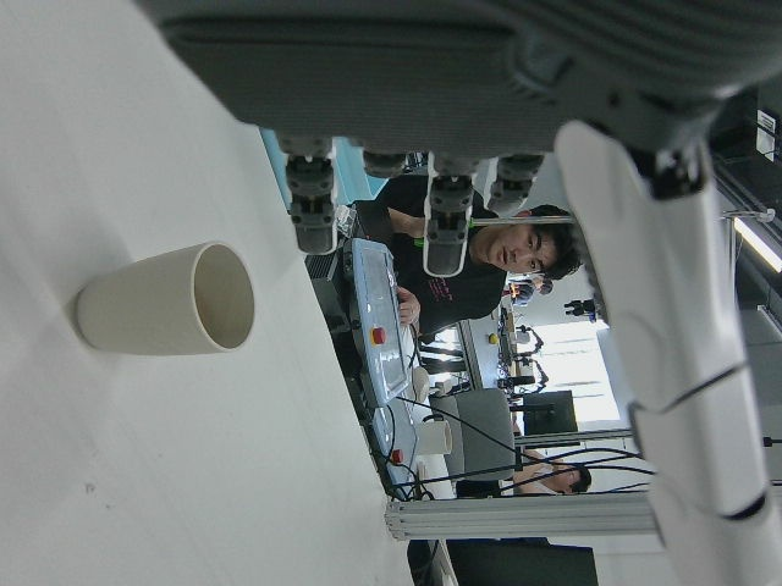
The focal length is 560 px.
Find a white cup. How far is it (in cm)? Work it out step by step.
Position in the image: (180, 302)
Endpoints: (82, 330), (250, 288)
Apparent span = sqrt((250 - 82)^2 + (330 - 288)^2) = 173 px
Physical span ≈ 11.9 cm
Distance from the camera = focal length * physical span / apparent span = 560 * 11.9 / 173 = 38.5 cm
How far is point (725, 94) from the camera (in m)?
0.066
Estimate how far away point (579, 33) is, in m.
0.063
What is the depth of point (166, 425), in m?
0.473
